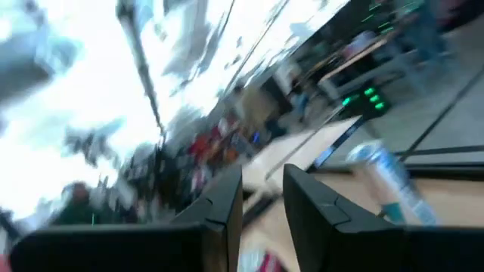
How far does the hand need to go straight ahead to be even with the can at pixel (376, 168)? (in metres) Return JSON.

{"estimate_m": 0.177}

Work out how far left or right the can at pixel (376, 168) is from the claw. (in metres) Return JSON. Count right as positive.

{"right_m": 0.157}

